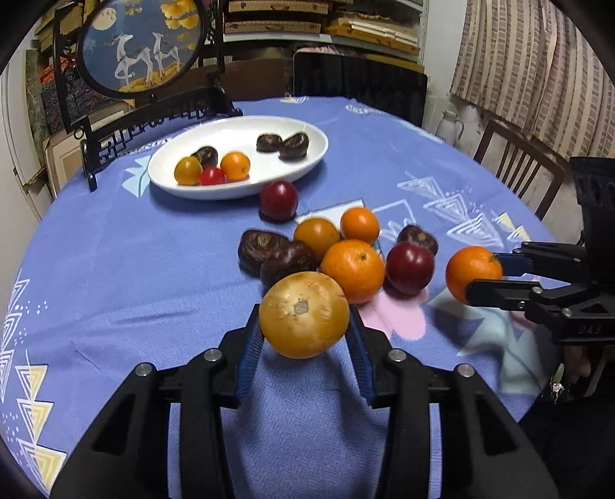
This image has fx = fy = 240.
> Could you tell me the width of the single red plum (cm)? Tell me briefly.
The single red plum is roughly 3.7 centimetres across.
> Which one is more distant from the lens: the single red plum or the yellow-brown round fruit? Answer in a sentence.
Given the single red plum and the yellow-brown round fruit, the farther one from the lens is the single red plum.
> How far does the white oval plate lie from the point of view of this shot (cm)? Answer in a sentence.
Along the camera's viewing axis, the white oval plate is 25.4 centimetres out.
